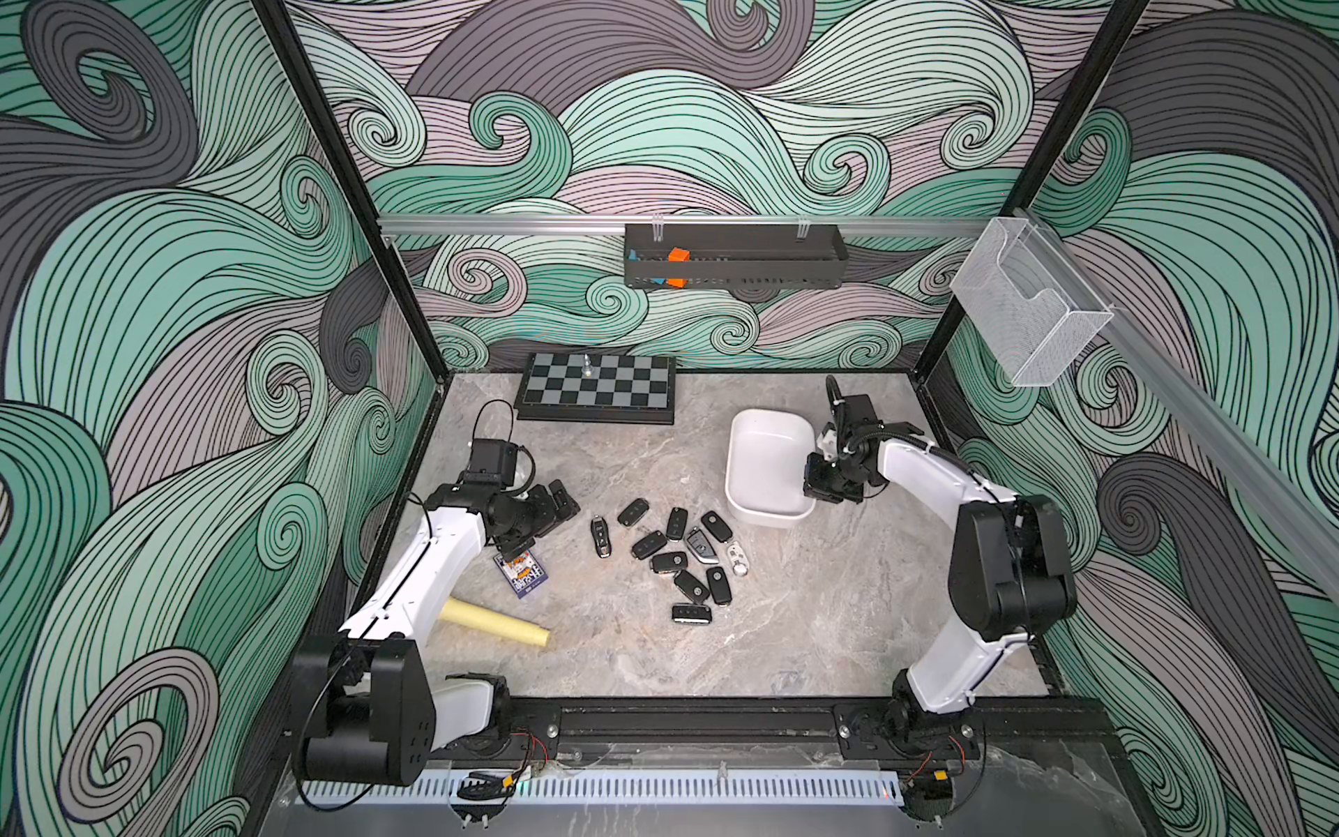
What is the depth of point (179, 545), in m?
0.59
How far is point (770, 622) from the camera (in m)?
0.86
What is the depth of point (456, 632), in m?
0.85
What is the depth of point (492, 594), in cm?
88.9
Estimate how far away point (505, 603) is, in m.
0.88
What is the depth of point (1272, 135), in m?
0.56
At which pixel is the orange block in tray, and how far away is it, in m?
(676, 254), 0.884 m
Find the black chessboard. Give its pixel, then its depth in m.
(619, 388), 1.155 m
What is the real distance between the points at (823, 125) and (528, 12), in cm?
49.1
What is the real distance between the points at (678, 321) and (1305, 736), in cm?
105.9
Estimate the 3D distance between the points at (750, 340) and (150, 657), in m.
1.11
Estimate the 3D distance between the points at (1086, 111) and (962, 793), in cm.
103.8
